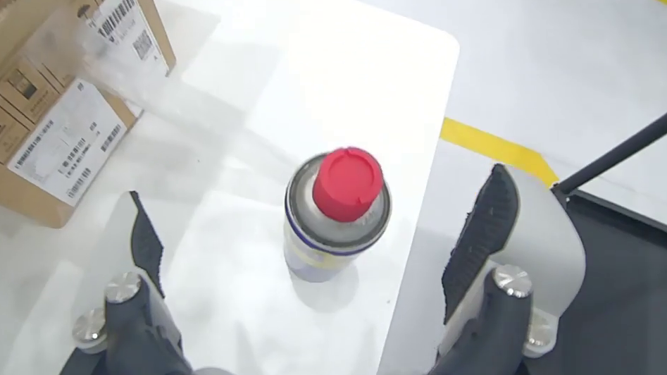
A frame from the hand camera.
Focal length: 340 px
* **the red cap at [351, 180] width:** 3.1cm.
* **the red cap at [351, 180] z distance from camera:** 17.0cm.
